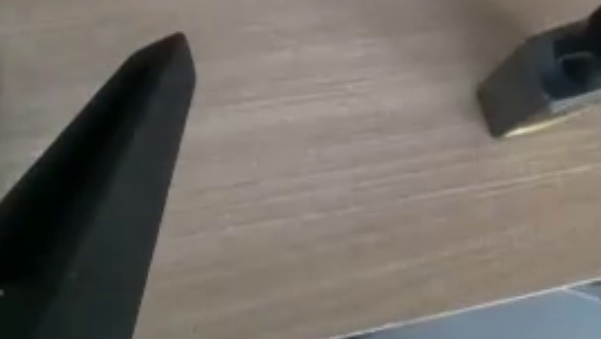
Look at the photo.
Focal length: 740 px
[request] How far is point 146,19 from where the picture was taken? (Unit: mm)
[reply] Roughly 424mm.
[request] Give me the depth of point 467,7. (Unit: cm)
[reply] Around 42.7cm.
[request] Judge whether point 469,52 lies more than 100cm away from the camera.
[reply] no
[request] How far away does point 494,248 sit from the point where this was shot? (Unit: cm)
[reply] I'd estimate 41.3cm.
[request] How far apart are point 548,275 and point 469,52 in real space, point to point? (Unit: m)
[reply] ~0.136m
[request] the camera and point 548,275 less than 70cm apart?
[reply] yes
